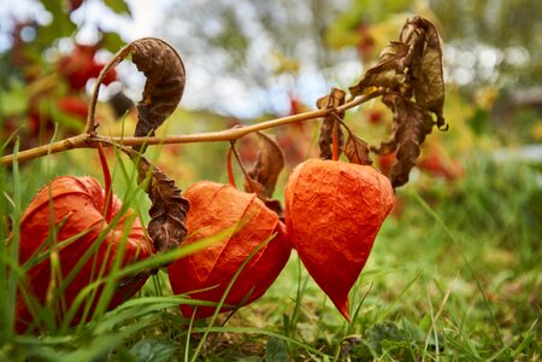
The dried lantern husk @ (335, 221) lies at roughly 0.30 meters from the camera.
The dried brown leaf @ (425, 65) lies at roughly 0.33 meters from the camera.
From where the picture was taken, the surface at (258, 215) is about 0.31 meters away.
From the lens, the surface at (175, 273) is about 0.31 meters away.
